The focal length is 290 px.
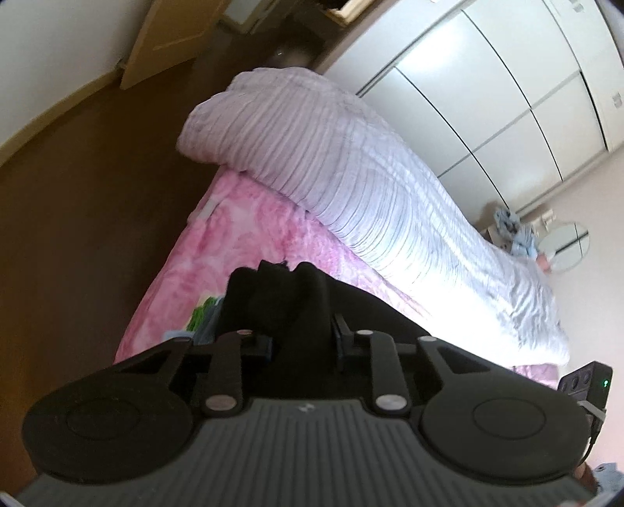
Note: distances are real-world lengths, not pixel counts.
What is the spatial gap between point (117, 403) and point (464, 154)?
2.362m

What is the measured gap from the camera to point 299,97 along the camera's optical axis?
609mm

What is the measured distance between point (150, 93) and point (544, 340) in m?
2.333

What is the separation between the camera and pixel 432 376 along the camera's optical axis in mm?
71

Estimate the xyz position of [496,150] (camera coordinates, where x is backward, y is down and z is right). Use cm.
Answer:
(-181.3, -75.8, 147.4)

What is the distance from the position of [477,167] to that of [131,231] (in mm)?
2315

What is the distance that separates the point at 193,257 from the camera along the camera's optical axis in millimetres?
407

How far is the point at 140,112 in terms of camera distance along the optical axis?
1059 mm

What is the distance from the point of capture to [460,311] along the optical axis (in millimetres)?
777

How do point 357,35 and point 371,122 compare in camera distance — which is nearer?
point 371,122

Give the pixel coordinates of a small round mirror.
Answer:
(566,247)

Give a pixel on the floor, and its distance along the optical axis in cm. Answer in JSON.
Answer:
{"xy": [78, 218], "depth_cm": 72.8}

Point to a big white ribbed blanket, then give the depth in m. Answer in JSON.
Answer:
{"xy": [351, 172], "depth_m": 0.583}

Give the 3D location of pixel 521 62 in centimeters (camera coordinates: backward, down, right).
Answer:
(-125.9, -126.5, 146.9)

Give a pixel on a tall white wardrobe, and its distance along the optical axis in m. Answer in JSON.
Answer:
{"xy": [488, 90], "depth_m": 1.496}

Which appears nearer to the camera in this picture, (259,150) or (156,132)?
(259,150)

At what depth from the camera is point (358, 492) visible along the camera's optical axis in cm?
3.5

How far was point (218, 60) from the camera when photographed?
1666mm

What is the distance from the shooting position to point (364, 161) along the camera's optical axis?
62.3 cm

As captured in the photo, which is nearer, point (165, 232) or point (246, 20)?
point (165, 232)

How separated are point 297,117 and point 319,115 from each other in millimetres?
78
